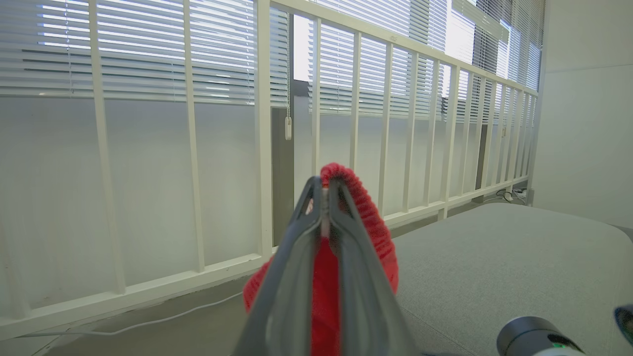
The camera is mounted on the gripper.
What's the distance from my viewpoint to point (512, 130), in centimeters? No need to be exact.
210 centimeters

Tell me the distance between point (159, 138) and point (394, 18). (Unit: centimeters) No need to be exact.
123 centimeters

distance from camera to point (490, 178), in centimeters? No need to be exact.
203 centimeters

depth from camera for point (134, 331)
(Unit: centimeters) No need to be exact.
69 centimeters

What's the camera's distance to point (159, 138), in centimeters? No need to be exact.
79 centimeters

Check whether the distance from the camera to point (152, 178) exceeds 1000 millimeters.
no

